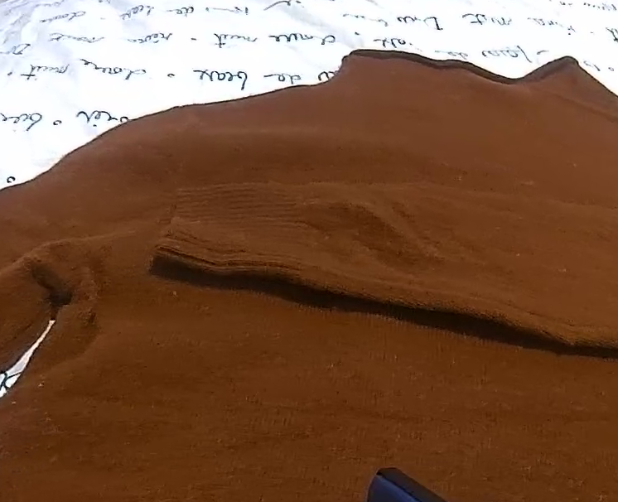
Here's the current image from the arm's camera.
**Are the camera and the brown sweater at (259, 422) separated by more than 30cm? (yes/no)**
No

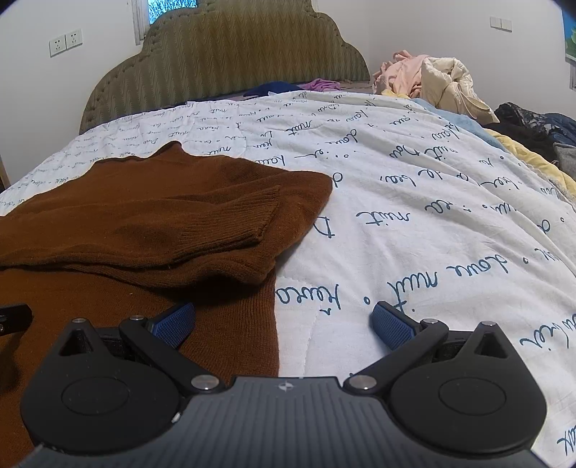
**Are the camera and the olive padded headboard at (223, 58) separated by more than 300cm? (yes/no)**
No

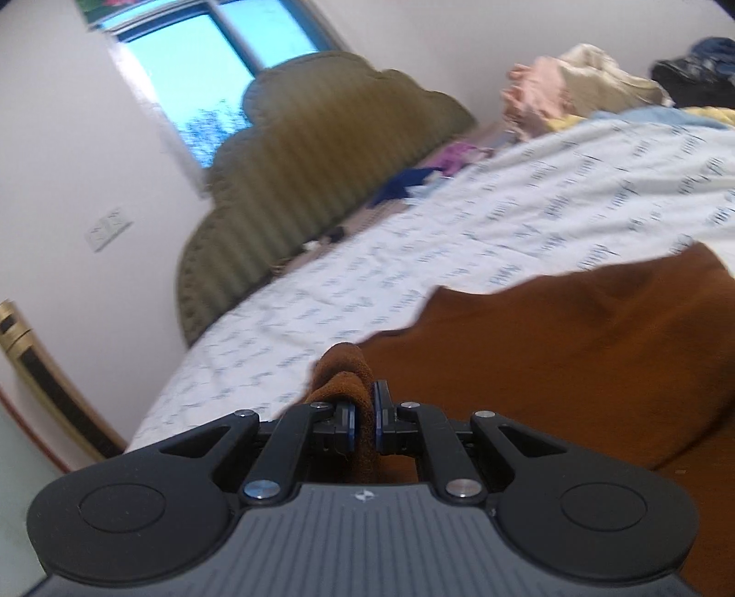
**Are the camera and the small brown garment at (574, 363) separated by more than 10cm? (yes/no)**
Yes

